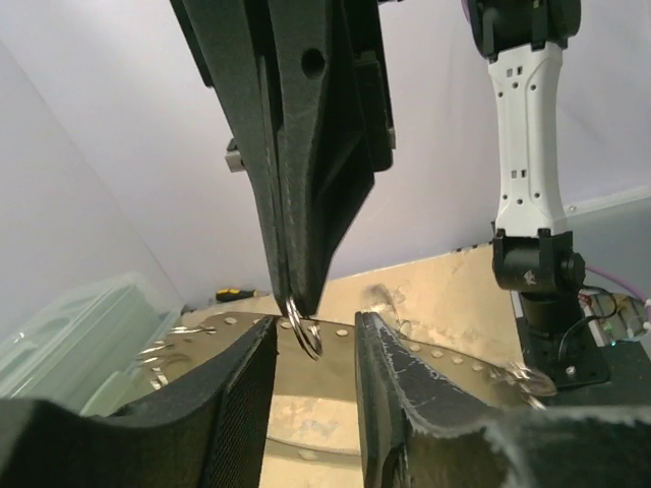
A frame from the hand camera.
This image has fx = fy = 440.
Prompt: What depth does the camera see the point at (536, 111) at?
Response: 42.7 cm

Prompt: Depth check: is the point at (165, 206) in front of the point at (239, 463) from the camera's point of view? Return a boolean.
Response: false

Prompt: Is it the case that the point at (315, 205) lies farther from the camera than the point at (2, 229)? Return a boolean.
Response: false

Prompt: Can you see whether the point at (72, 310) or the point at (202, 445) is farther from the camera?
Response: the point at (72, 310)

Prompt: Measure the straight-line distance from the point at (239, 463) to the point at (315, 205).
Response: 8.4 cm

